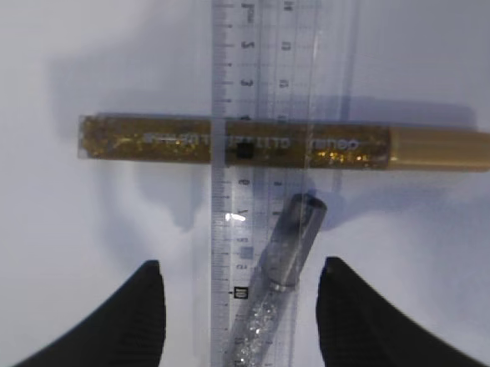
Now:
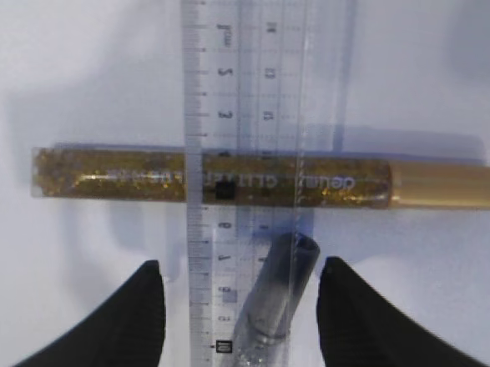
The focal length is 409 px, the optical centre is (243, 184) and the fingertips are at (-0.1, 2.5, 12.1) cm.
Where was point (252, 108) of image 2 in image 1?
[270, 77]
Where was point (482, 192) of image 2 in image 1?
[471, 153]
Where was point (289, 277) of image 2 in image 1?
[298, 234]
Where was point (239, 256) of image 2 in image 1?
[256, 210]
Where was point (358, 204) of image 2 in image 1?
[361, 165]
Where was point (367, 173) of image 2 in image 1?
[369, 135]
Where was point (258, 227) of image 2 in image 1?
[273, 183]
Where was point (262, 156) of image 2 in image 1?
[278, 120]
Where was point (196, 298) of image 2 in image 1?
[217, 248]
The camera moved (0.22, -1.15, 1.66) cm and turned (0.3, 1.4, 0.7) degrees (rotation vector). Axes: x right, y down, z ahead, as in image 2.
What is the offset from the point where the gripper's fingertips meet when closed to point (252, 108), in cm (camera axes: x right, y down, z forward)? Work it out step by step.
Same point in image 1: (270, 77)
Lens distortion: small
Without the rotation = (270, 77) rotated by (-0.3, -1.4, -0.7) degrees = (259, 79)
Shift in y = 79 − 108 = -29 px
Pixels from centre = 79 − 184 = -105 px
Depth = (focal length × move down − pixels from centre × move ahead) / shift = (409 × (-1.15) − (-105) × 1.66) / (-29) = (-470.35 − (-174.3)) / (-29) = -296.05 / (-29) = 10.2 cm
Right of the camera = (x − centre x) × depth / focal length = (252 − 243) × 10.2 / 409 = 0.2 cm
Down from the camera = (y − centre y) × depth / focal length = (108 − 184) × 10.2 / 409 = -1.9 cm
From the fingertips = (right, down, depth) − fingertips = (0.2, -1.9, 10.2) − (-0.1, 2.5, 12.1) = (0.3, -4.4, -1.9) cm
Between the fingers? no
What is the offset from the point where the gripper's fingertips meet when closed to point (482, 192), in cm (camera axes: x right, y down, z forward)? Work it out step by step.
Same point in image 1: (471, 153)
Lens distortion: small
Without the rotation = (471, 153) rotated by (-0.3, -1.4, -0.7) degrees = (458, 153)
Shift in y = 153 − 192 = -39 px
Pixels from centre = 153 − 184 = -31 px
Depth = (focal length × move down − pixels from centre × move ahead) / shift = (409 × (-1.15) − (-31) × 1.66) / (-39) = (-470.35 − (-51.46)) / (-39) = -418.89 / (-39) = 10.7 cm
Right of the camera = (x − centre x) × depth / focal length = (482 − 243) × 10.7 / 409 = 6.3 cm
Down from the camera = (y − centre y) × depth / focal length = (192 − 184) × 10.7 / 409 = 0.2 cm
From the fingertips = (right, down, depth) − fingertips = (6.3, 0.2, 10.7) − (-0.1, 2.5, 12.1) = (6.4, -2.3, -1.4) cm
Between the fingers? no
